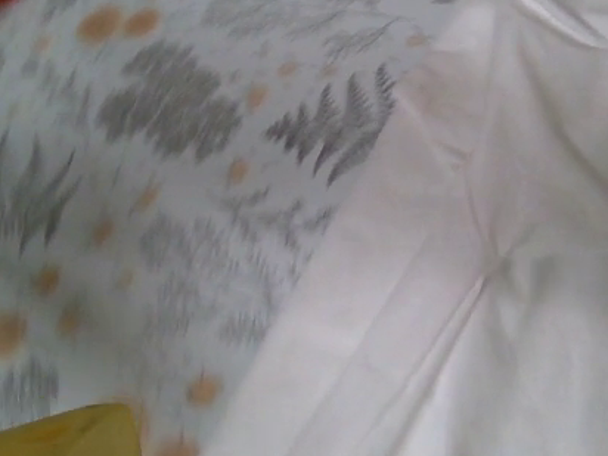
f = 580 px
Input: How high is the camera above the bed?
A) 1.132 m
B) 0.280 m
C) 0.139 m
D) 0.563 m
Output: B
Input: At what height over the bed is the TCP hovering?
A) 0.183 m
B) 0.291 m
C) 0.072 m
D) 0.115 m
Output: A
